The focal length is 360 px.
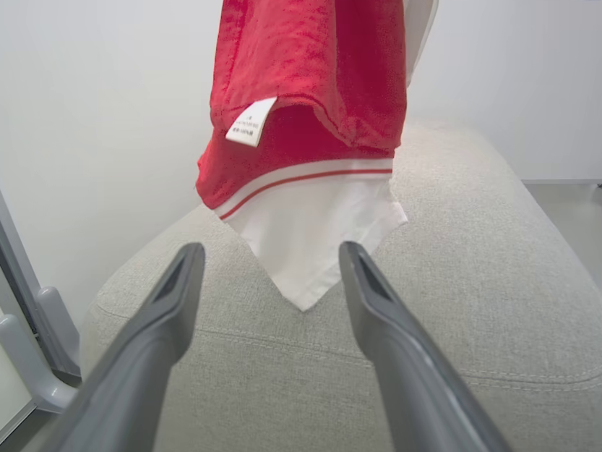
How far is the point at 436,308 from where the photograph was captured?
11.64 inches

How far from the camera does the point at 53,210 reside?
602mm

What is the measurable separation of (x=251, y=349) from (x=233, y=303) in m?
0.050

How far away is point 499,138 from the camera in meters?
1.152

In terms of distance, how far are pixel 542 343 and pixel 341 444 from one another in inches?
6.75

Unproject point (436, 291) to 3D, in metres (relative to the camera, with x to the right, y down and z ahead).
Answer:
(0.118, 0.057, 0.309)

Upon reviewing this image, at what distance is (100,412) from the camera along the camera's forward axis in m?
0.054

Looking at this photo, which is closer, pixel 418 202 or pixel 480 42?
pixel 418 202

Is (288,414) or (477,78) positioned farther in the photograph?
(477,78)

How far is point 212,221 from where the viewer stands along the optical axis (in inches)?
19.06

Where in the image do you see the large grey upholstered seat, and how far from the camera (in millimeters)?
[506, 304], 292 millimeters

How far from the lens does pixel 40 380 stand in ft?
1.881

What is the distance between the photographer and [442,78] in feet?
3.677

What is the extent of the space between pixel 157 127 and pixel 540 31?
1.091 metres

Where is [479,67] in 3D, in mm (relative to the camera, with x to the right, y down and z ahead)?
(542, -481, 1082)

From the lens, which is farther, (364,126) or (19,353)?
(19,353)

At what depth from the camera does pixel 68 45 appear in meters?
0.612

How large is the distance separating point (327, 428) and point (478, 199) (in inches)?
13.15
